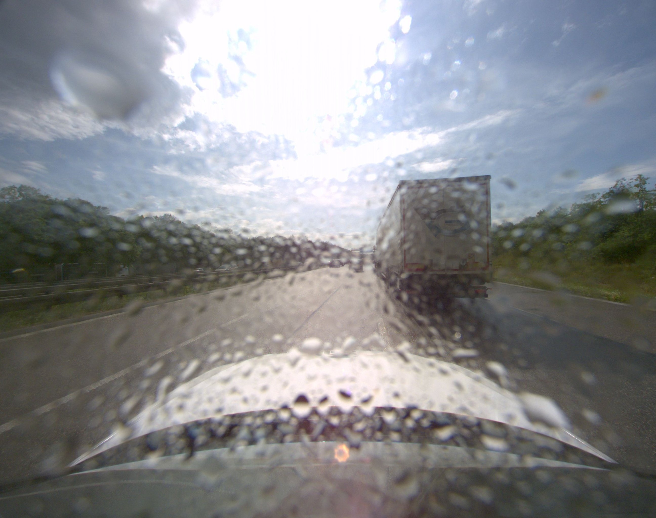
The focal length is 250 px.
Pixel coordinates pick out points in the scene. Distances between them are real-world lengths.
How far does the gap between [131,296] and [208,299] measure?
3.09 m

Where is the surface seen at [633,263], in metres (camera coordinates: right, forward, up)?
(17.56, 14.32, -0.37)

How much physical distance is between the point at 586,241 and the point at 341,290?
2036 centimetres

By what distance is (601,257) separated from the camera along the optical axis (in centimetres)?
1691

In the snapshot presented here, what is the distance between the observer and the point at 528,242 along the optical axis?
84.8 ft

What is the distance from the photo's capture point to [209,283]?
1417 cm

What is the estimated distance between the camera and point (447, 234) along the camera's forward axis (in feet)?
23.1

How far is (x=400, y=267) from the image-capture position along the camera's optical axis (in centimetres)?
726

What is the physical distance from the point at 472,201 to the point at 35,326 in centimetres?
1185

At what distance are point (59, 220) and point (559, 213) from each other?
193 feet

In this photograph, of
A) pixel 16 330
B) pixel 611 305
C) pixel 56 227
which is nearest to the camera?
pixel 16 330

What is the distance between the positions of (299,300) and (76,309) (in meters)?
6.67

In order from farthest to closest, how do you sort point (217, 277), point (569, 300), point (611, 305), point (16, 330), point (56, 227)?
point (56, 227)
point (217, 277)
point (569, 300)
point (611, 305)
point (16, 330)

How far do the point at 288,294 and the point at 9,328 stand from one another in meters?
7.75

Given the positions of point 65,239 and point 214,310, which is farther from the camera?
point 65,239

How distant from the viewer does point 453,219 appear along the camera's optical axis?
703cm

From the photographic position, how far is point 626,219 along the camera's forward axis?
1752 centimetres

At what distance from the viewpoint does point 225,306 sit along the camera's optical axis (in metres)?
8.15

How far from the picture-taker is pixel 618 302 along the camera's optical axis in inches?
300

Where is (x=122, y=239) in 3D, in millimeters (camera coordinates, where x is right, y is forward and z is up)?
(-31896, 37337, 2633)

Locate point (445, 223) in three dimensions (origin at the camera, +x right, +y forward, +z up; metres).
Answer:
(3.23, 7.05, 0.97)

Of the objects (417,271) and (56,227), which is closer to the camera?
(417,271)

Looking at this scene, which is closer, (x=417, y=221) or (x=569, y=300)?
(x=417, y=221)
